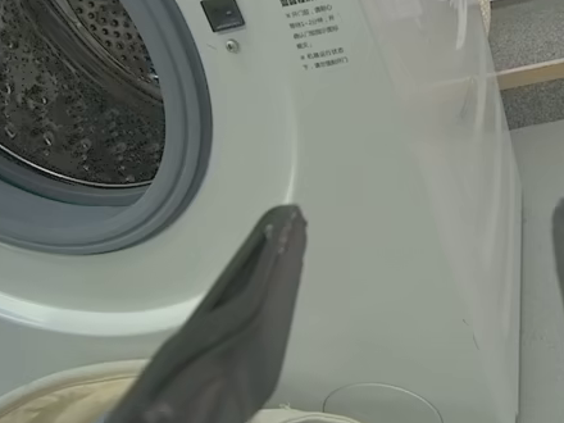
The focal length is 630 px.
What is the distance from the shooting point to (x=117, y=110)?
82.2 cm

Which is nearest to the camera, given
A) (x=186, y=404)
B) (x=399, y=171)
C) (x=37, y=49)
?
(x=186, y=404)

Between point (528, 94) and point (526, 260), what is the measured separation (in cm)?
35.9

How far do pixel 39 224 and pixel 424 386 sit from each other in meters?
0.35

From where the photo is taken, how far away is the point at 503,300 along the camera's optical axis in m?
0.60

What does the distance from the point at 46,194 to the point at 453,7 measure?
0.40m

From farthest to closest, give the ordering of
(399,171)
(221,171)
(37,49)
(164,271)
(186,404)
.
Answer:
(37,49)
(164,271)
(221,171)
(399,171)
(186,404)

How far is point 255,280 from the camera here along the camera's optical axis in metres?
0.09

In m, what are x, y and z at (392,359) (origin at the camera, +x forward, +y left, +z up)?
(0.523, -0.089, -0.120)

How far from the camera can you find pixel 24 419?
2.124ft

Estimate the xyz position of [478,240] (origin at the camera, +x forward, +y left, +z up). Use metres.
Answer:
(0.531, -0.166, -0.027)

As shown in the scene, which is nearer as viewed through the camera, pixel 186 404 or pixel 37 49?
pixel 186 404

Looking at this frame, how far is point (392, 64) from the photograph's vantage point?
370mm

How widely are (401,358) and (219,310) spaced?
0.46 metres

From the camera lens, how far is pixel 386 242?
1.470ft

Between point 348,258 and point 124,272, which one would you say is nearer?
point 348,258

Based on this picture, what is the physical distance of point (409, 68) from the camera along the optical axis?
0.40 m

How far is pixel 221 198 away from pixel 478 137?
0.842 feet

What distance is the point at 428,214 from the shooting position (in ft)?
1.38

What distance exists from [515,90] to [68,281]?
736mm

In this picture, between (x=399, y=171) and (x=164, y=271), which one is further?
(x=164, y=271)

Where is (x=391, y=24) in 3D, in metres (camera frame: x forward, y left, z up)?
(0.377, -0.065, 0.114)

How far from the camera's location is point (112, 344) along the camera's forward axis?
61.5cm
